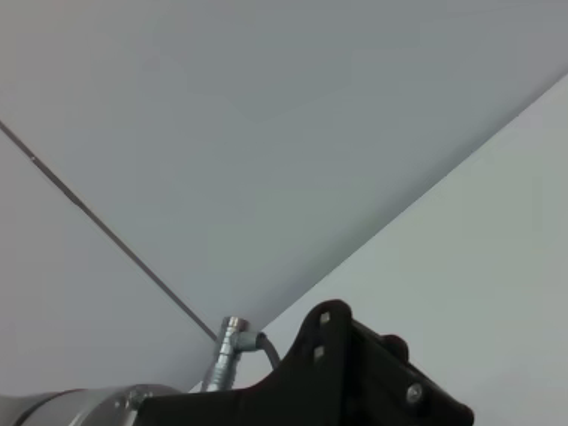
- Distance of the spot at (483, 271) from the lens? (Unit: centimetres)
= 59.2
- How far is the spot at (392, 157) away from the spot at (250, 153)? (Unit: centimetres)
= 11.7
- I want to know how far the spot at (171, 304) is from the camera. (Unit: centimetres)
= 71.6
